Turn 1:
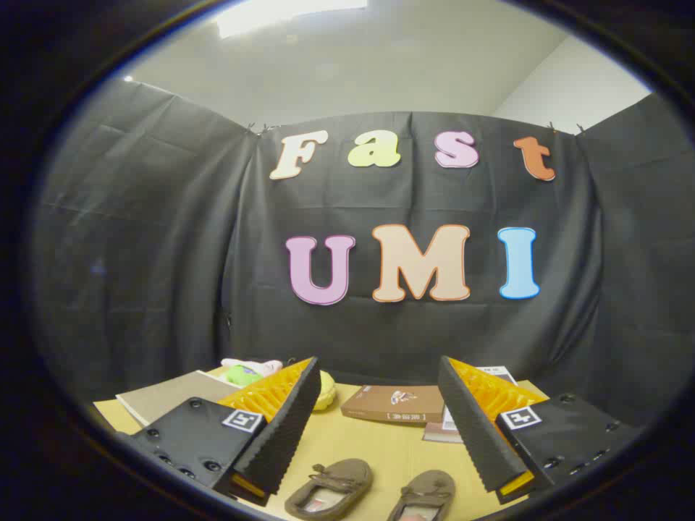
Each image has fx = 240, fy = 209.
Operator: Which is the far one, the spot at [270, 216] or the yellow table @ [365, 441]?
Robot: spot at [270, 216]
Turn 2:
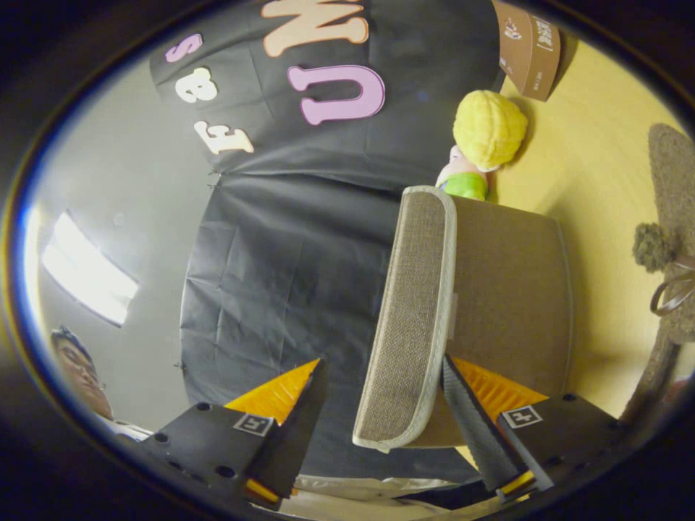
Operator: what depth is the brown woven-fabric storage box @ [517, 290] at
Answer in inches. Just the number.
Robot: 6.1
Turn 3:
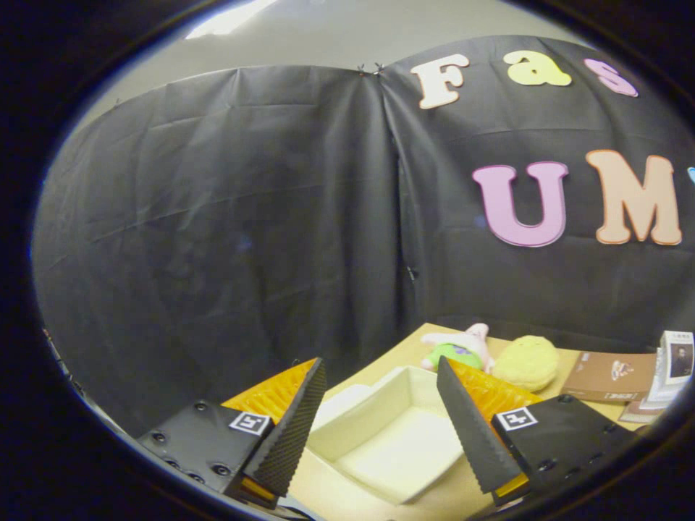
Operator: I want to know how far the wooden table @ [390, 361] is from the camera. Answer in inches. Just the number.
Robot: 24.2
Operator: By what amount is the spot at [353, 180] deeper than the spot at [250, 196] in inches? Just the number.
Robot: 6.9
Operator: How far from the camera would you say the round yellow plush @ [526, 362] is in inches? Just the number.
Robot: 13.5
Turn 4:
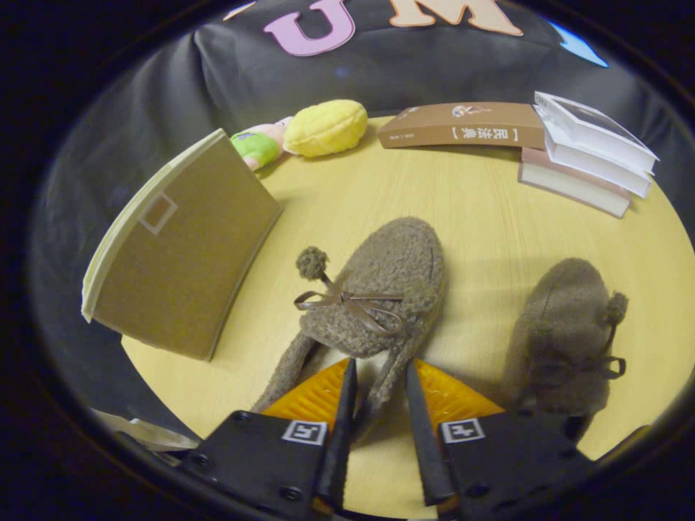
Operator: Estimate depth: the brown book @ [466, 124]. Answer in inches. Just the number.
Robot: 10.0
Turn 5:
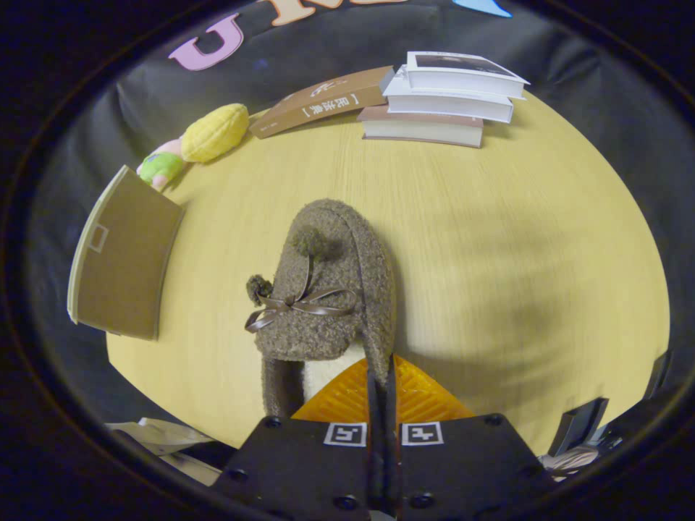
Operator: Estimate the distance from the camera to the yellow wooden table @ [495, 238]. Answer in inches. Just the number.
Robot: 7.4
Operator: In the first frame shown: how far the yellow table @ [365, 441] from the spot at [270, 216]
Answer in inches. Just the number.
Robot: 43.0
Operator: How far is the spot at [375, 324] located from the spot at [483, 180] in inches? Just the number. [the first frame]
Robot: 31.2
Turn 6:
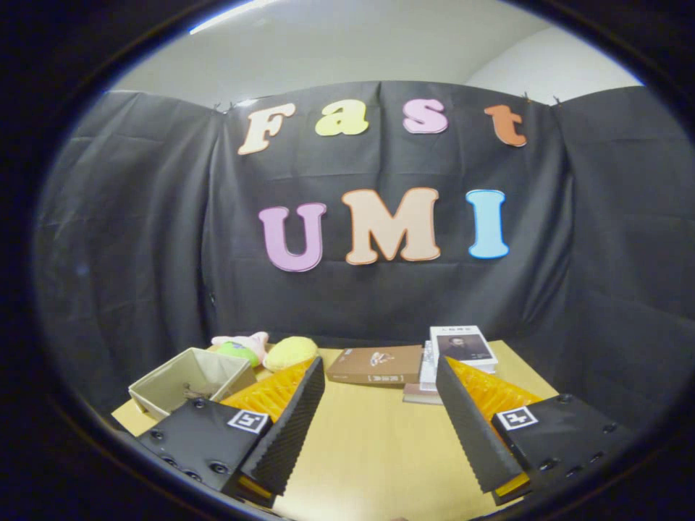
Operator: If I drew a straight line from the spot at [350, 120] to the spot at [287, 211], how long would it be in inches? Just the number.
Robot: 21.6
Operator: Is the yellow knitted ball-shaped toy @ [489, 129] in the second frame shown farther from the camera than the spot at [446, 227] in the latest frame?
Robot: no
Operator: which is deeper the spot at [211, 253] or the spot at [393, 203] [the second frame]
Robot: spot at [211, 253]
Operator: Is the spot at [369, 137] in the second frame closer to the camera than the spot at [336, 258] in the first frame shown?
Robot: yes
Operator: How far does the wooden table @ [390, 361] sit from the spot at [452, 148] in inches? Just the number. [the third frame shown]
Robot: 34.5
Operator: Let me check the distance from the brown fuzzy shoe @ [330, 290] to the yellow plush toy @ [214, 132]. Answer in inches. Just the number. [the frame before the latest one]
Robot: 17.9
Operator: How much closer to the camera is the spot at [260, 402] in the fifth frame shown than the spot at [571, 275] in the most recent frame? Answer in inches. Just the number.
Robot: 18.1
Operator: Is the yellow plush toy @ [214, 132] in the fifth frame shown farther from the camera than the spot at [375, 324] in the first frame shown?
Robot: no
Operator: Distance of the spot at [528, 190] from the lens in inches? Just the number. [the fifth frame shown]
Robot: 7.7
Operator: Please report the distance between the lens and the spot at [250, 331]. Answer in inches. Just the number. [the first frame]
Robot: 40.0
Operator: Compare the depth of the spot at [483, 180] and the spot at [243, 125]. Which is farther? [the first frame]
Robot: spot at [243, 125]
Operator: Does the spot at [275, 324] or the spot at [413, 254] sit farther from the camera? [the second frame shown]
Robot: spot at [275, 324]
